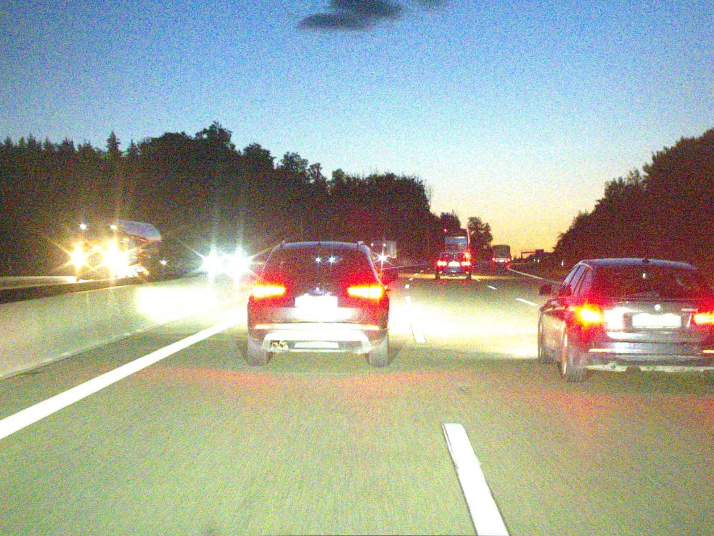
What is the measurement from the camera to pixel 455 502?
9.26 meters

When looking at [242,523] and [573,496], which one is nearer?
[242,523]

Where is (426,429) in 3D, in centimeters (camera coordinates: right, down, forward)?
(58, 134, 1280)

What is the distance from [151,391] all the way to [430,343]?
28.8ft

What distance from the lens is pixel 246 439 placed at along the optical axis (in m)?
12.2

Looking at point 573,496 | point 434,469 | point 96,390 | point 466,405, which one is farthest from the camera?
point 96,390

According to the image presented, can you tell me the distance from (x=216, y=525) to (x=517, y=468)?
2958 mm

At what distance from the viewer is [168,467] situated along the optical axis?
1053 cm

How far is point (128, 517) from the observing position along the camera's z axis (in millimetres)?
8696

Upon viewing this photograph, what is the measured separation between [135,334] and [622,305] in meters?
11.5

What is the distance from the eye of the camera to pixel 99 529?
8.27m

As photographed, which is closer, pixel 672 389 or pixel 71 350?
pixel 672 389

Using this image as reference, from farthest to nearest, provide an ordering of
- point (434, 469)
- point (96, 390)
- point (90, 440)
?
1. point (96, 390)
2. point (90, 440)
3. point (434, 469)

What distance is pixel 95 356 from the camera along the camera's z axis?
2055cm

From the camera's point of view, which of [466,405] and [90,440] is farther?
[466,405]

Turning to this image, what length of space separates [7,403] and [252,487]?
542 cm

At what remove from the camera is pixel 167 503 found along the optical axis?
9115 millimetres

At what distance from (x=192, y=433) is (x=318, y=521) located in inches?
160

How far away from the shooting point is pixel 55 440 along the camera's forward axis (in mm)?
11890

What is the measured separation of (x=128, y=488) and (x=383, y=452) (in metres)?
2.49

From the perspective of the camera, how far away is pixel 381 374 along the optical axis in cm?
1799

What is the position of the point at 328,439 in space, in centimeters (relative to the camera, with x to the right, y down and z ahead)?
(-23, 137, 1230)

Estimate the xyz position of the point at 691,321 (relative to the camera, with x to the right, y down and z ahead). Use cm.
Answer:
(327, 52, 1493)
